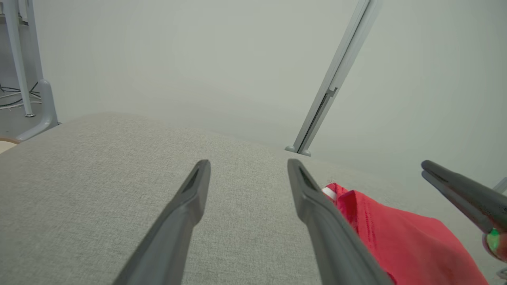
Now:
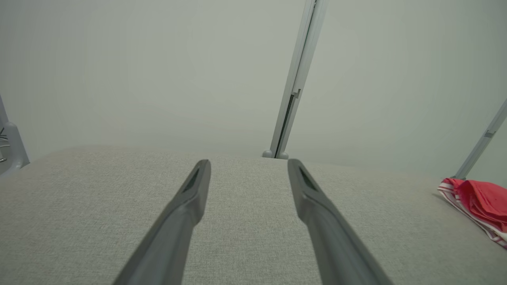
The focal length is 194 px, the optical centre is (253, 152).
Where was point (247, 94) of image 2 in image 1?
[281, 85]
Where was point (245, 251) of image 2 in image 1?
[284, 246]
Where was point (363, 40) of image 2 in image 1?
[413, 46]
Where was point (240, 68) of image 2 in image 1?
[279, 57]
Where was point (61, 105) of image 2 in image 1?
[96, 70]
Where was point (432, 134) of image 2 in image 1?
[463, 156]
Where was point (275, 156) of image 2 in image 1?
[298, 152]
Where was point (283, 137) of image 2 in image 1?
[309, 135]
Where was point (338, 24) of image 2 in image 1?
[390, 25]
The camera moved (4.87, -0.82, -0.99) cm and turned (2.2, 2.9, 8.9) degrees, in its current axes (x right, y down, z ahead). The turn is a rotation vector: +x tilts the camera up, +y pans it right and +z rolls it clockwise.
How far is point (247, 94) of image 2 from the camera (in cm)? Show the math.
Same point in image 1: (281, 85)
Lens distortion: small
Corrected for the turn = (281, 85) rotated by (-2.2, -2.9, -8.9) degrees = (261, 91)
Shift in x = 261 − 247 = 14 px
Pixels from centre = 261 − 253 = 8 px
Depth = (focal length × move right − pixels from centre × move ahead) / shift = (194 × 4.87 − 8 × (-0.99)) / 14 = (944.78 − (-7.92)) / 14 = 952.7 / 14 = 68.0 cm
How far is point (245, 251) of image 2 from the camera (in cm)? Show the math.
Same point in image 1: (284, 246)
Lens distortion: small
Corrected for the turn = (284, 246) rotated by (-2.2, -2.9, -8.9) degrees = (289, 249)
Shift in x = 289 − 245 = 44 px
Pixels from centre = 289 − 253 = 36 px
Depth = (focal length × move right − pixels from centre × move ahead) / shift = (194 × 4.87 − 36 × (-0.99)) / 44 = (944.78 − (-35.64)) / 44 = 980.42 / 44 = 22.3 cm
